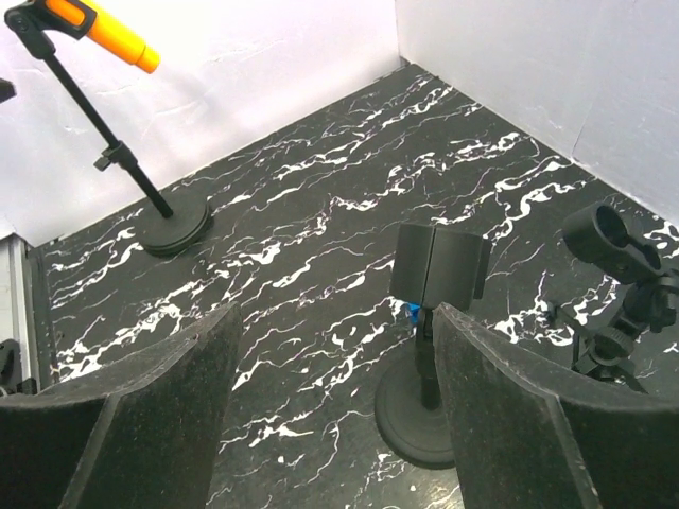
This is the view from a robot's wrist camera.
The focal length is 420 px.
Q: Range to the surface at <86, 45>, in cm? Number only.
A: 54.3
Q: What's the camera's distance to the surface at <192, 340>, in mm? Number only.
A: 105
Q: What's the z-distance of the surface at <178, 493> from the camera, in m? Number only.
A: 0.094
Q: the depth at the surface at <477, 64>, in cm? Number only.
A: 63.1
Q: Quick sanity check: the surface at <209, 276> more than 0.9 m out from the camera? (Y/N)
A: N
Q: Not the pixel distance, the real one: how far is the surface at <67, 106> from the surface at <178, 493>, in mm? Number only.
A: 653
